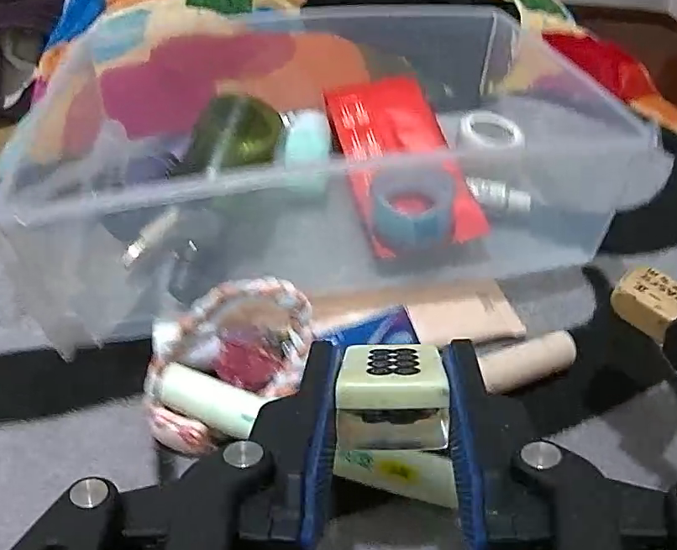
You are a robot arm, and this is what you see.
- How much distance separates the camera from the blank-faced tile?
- This image doesn't seem to have a blank-faced tile in it.
